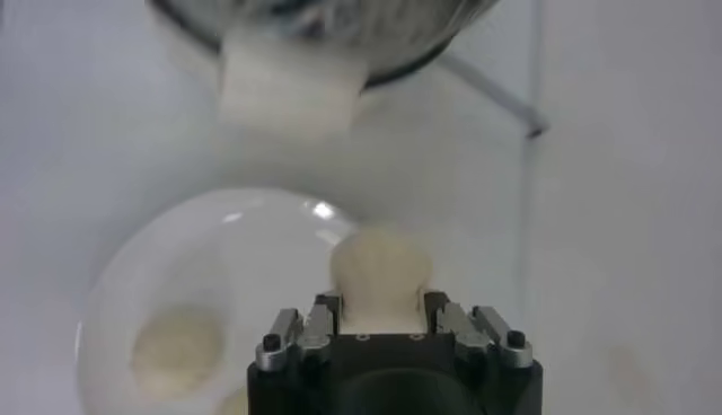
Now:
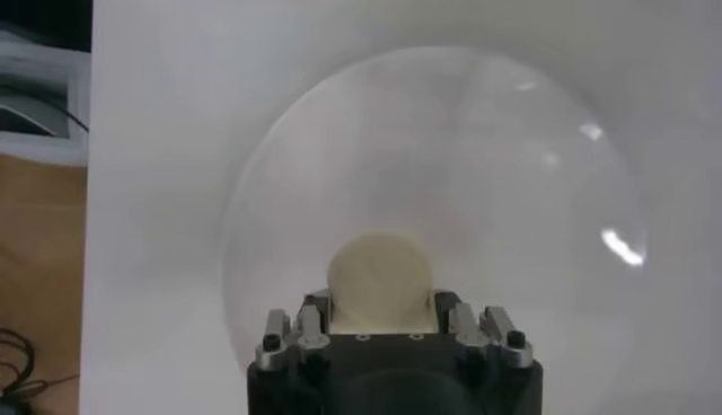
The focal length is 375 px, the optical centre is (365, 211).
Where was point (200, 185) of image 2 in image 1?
[67, 281]
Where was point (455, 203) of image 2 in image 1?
[271, 290]
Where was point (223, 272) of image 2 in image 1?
[81, 349]
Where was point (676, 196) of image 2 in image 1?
[432, 280]
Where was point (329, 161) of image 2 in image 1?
[174, 262]
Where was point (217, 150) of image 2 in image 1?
[84, 254]
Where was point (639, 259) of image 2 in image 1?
hidden
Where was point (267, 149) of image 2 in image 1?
[123, 256]
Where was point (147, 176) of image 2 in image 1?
[20, 275]
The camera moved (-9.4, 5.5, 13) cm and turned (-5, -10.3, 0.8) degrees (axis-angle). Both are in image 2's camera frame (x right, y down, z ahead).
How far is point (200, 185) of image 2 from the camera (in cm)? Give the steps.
In image 1: (67, 281)
Lens distortion: small
Without the rotation = (67, 281) rotated by (5, 10.3, -0.8) degrees = (167, 245)
Disparity in y = 245 - 185 = 60 px
Pixels from centre = 245 - 211 = 34 px
Depth = (focal length * move down - pixels from centre * move ahead) / disparity = (375 * 5.5 - 34 * 13) / 60 = (2062.5 - 442) / 60 = 1620.5 / 60 = 27.0 cm
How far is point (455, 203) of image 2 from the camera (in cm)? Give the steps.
In image 1: (271, 290)
Lens distortion: small
Without the rotation = (271, 290) rotated by (5, 10.3, -0.8) degrees = (342, 255)
Disparity in x = 342 - 455 = -113 px
Pixels from centre = 342 - 365 = -23 px
Depth = (focal length * move right - pixels from centre * move ahead) / disparity = (375 * (-9.4) - (-23) * 13) / (-113) = (-3525 - (-299)) / (-113) = -3226 / (-113) = 28.5 cm
